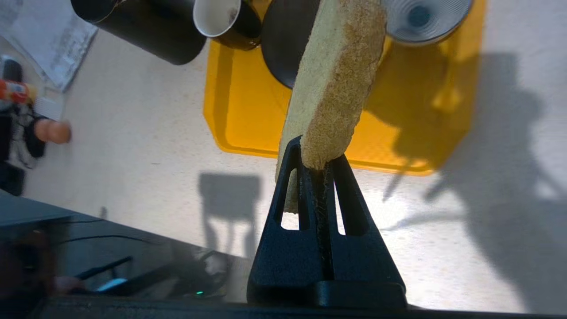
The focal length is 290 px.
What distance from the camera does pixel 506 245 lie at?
1.204 ft

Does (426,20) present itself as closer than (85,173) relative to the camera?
Yes

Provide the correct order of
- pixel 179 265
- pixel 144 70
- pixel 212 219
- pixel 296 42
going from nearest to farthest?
pixel 296 42, pixel 212 219, pixel 144 70, pixel 179 265

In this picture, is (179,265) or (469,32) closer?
(469,32)

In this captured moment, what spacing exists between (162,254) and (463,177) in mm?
1692

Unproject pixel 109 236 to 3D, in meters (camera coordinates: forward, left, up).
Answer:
(1.874, 1.159, -0.505)

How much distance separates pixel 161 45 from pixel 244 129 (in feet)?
0.706

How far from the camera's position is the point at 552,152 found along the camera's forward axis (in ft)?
1.145

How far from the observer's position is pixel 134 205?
0.646 meters

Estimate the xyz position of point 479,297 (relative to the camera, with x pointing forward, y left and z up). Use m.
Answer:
(0.377, -0.263, -0.185)

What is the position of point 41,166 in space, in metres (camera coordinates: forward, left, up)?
(0.802, 0.689, -0.018)

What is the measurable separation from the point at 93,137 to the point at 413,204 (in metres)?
0.738

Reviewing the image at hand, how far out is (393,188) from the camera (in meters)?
0.423

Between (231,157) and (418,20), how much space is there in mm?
376

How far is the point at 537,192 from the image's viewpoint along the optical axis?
0.355 metres

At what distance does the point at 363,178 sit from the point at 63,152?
78.8cm

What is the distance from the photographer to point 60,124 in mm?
725

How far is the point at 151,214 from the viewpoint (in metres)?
0.623

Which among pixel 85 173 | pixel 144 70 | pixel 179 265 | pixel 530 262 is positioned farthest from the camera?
pixel 179 265

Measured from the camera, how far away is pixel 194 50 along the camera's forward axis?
1.849 feet

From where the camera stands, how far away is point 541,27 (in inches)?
14.10

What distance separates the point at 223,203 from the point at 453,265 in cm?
39.0

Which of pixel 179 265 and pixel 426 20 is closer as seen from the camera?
pixel 426 20
